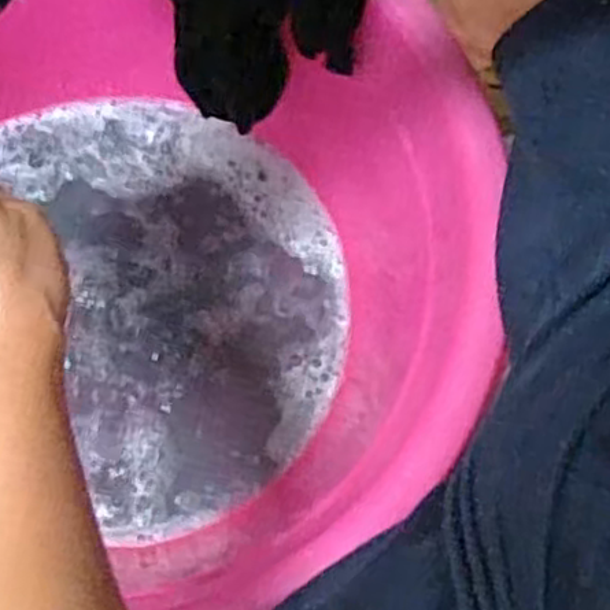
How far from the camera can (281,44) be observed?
619mm

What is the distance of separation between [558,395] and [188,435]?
0.34m

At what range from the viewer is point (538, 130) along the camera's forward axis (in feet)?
1.54

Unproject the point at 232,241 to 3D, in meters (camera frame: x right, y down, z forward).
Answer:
(-0.056, -0.048, 0.717)

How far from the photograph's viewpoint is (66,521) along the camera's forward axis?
1.015 ft

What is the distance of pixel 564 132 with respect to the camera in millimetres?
453

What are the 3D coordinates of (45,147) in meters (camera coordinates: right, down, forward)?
(-0.202, -0.122, 0.720)

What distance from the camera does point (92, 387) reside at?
0.68m

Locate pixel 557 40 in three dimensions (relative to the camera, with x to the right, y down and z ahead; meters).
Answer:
(0.119, -0.125, 0.462)

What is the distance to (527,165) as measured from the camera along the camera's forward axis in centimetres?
47.5

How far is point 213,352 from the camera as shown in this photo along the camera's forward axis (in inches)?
27.22

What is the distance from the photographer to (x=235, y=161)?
729 mm

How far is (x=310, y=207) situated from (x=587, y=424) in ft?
1.27

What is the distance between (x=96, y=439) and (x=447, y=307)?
277 mm

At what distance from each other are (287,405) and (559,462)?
330mm

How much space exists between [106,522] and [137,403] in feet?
0.29

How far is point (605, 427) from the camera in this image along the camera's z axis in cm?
36.0

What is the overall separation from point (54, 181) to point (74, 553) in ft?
1.53

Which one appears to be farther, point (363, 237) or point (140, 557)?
point (363, 237)
